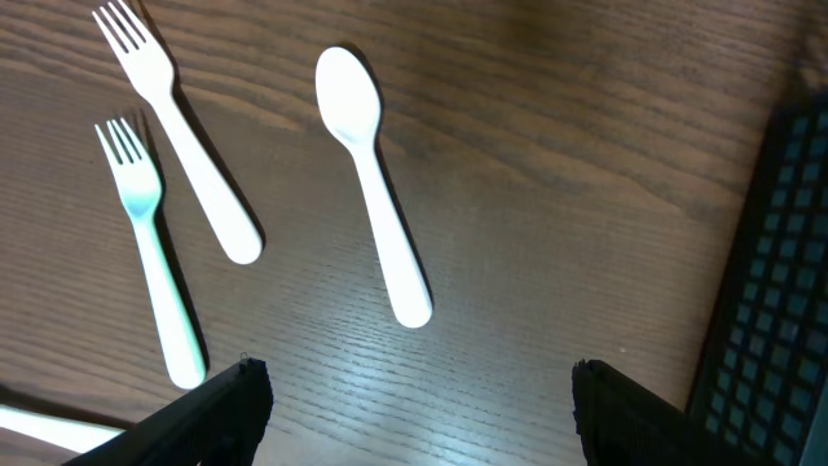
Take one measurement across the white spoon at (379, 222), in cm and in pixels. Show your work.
True size: about 16.1 cm
Edge pixels: (335, 47), (406, 326)
Apparent size = sqrt((406 - 335)^2 + (326 - 47)^2) = 288 px
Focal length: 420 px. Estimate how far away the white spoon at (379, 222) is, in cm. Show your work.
Distance = focal length * true size / apparent size = 420 * 16.1 / 288 = 23.5 cm
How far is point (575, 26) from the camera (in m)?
0.231
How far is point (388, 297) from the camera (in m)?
0.247
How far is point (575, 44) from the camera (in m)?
0.231
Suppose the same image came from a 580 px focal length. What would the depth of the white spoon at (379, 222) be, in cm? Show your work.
Distance = focal length * true size / apparent size = 580 * 16.1 / 288 = 32.4 cm
